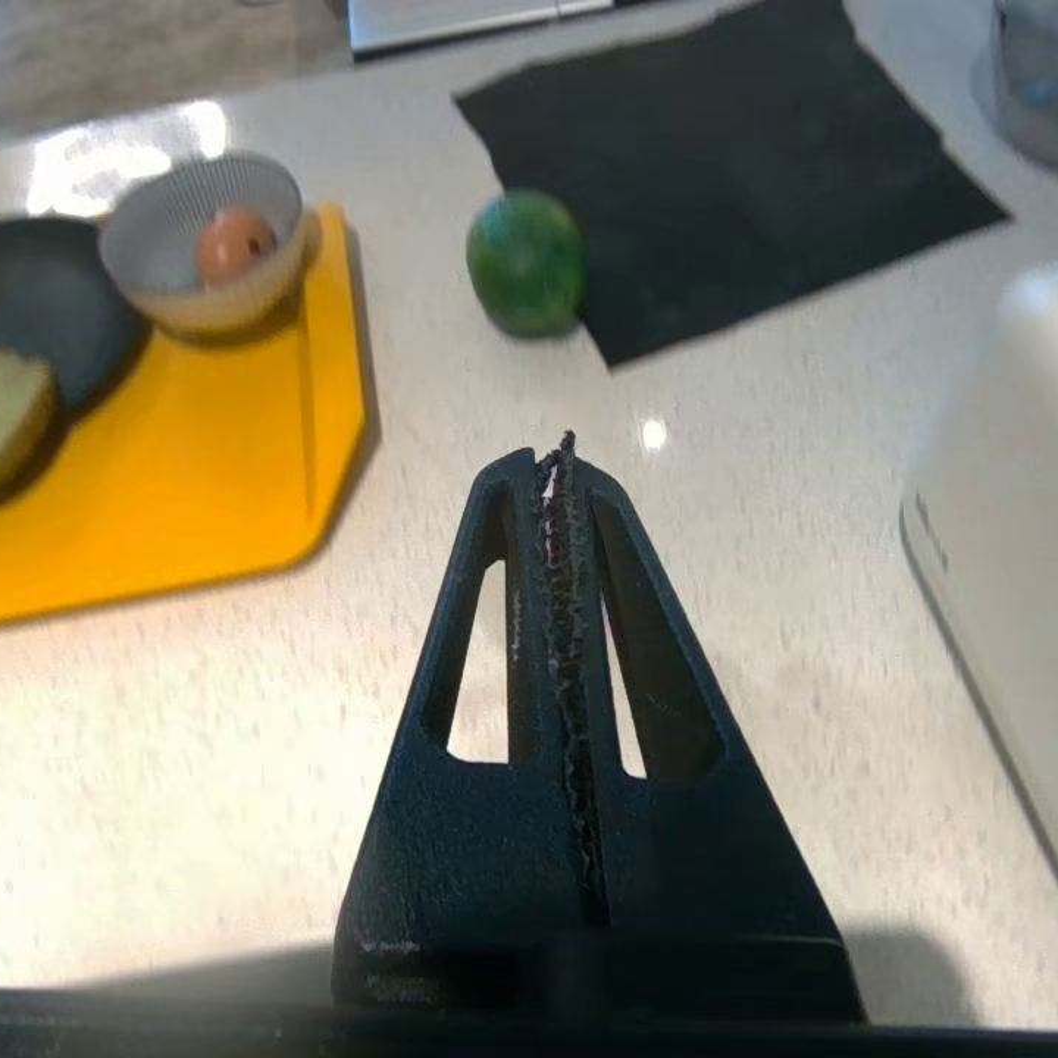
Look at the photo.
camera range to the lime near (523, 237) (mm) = 475
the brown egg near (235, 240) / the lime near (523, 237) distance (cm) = 16.4
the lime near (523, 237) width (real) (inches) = 2.3
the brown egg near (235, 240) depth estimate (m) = 0.525
